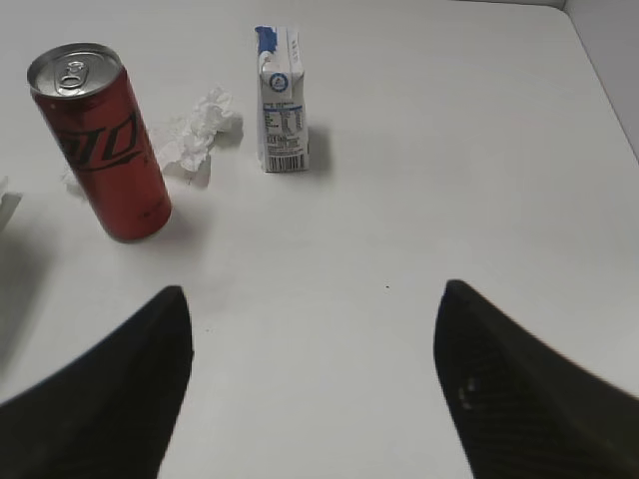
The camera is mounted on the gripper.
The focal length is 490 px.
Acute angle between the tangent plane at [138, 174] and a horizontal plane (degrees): 88
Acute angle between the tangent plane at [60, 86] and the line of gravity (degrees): 84
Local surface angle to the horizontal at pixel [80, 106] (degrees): 87
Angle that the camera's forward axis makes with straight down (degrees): 36
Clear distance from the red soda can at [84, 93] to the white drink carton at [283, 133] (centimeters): 8.2
